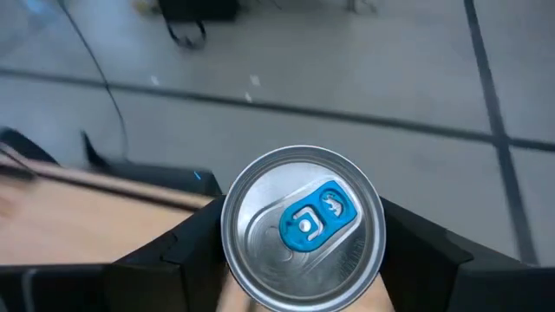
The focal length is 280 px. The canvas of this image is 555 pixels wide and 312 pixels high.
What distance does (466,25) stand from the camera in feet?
7.446

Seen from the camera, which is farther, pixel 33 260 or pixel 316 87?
pixel 316 87

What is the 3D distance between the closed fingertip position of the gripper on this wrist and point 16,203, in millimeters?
643

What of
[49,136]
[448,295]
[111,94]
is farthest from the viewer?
[111,94]

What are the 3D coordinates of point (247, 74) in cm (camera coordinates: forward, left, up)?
(203.0, 20.1, 59.5)

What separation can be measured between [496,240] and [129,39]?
289.1 cm

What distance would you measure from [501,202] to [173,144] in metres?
1.741

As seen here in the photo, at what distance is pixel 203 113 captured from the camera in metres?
1.816

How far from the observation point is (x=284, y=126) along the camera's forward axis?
170.2 cm

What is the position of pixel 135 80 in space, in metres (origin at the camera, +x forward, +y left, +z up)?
(2.082, 1.037, 0.569)

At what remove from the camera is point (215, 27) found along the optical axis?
2.449m

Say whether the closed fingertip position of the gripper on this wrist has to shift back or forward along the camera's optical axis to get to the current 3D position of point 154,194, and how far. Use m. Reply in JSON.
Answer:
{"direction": "forward", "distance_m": 0.380}

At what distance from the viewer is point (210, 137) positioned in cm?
169.1

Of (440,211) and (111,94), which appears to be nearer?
(440,211)

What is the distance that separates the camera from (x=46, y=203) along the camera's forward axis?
462mm

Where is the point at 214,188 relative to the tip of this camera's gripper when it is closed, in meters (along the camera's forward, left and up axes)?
(0.819, 0.210, -0.085)

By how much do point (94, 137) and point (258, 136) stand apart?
1.048 m

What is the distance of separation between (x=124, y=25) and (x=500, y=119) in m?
3.042

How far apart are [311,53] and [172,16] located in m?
1.190

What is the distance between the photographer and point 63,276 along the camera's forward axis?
0.117 ft

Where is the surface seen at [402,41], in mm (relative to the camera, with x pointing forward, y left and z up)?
(2184, -991, 902)

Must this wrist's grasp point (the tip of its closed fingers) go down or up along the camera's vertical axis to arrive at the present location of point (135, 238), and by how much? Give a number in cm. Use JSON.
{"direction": "down", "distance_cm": 10.4}

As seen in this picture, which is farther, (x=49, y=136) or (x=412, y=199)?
(x=49, y=136)

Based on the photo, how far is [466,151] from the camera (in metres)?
1.518

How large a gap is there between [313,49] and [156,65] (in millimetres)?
1217

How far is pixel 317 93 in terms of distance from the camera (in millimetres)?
1869

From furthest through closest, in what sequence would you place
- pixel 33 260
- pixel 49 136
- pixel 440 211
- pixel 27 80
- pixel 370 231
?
pixel 27 80 > pixel 49 136 > pixel 440 211 > pixel 33 260 > pixel 370 231
